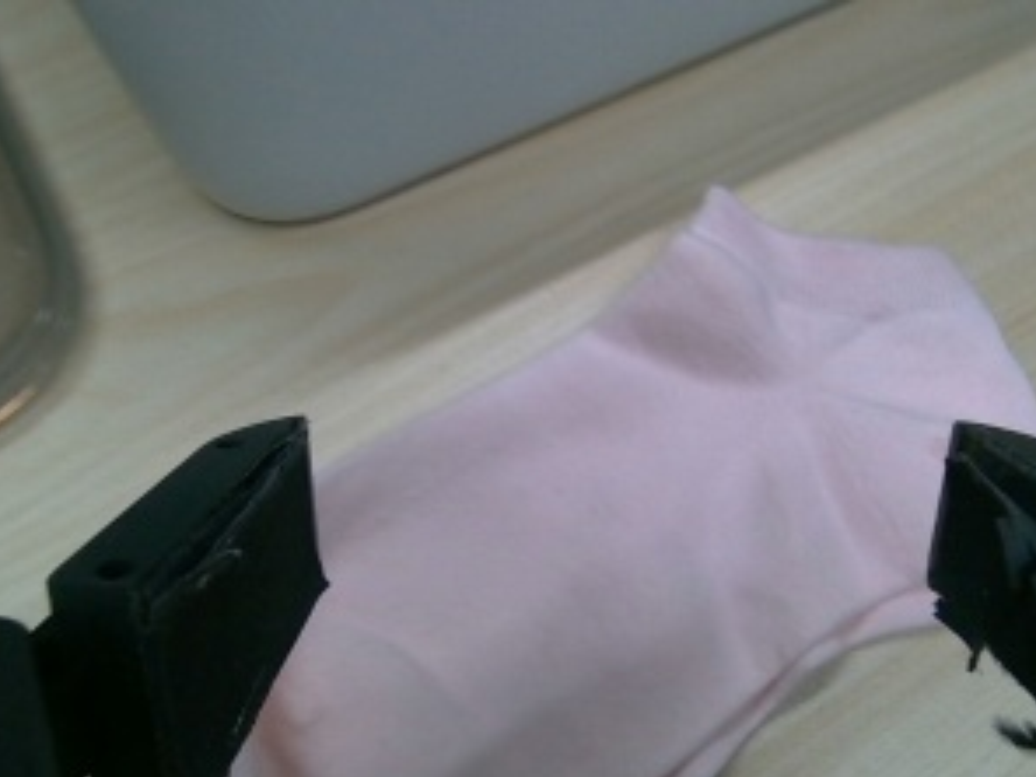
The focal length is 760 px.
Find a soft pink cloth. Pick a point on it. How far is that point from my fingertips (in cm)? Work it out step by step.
Where the fingertips would meet: at (621, 471), depth ≈ 11.4 cm
Soft pink cloth: at (631, 537), depth ≈ 15.4 cm
Forward = object depth - fingertip depth = 15.4 - 11.4 = 4.0 cm
Right of the fingertips ≈ 0.6 cm
Down from the fingertips ≈ 1.6 cm
Total distance = sqrt(forward^2 + right^2 + down^2) = sqrt(4.0^2 + 0.6^2 + 1.6^2) = 4.3 cm
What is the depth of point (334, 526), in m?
0.15
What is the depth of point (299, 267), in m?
0.18
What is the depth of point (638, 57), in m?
0.20
